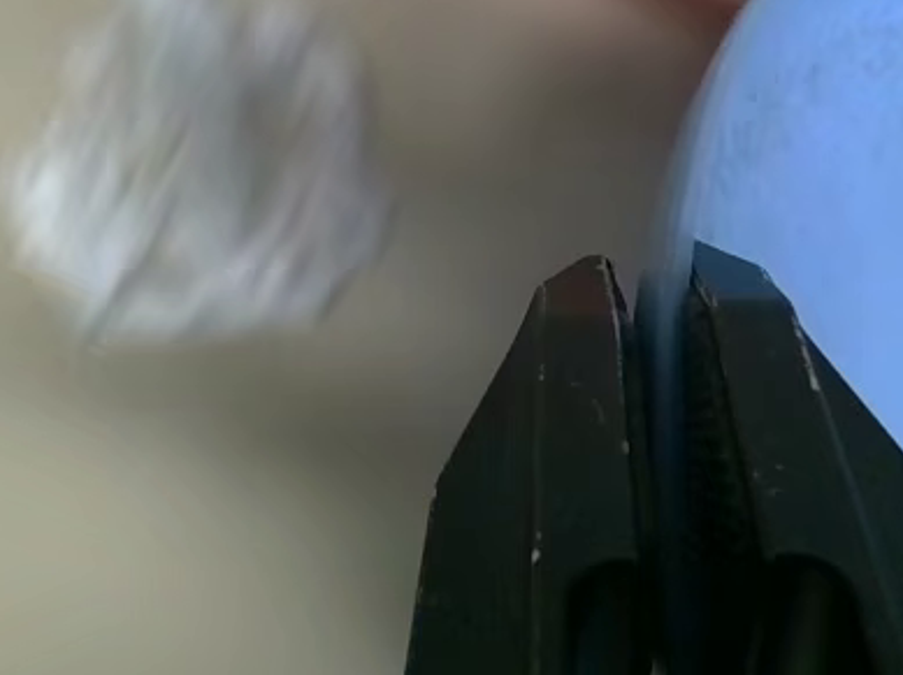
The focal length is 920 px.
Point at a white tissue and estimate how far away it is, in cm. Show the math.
Location: (198, 196)
Opposite edges: (57, 114), (383, 238)
Apparent span = sqrt((383 - 57)^2 + (238 - 114)^2) = 349 px
Physical span: about 5.2 cm
Distance from the camera = focal length * physical span / apparent span = 920 * 5.2 / 349 = 13.7 cm
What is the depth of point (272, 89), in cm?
15.1
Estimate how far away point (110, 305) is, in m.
0.130
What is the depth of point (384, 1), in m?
0.166
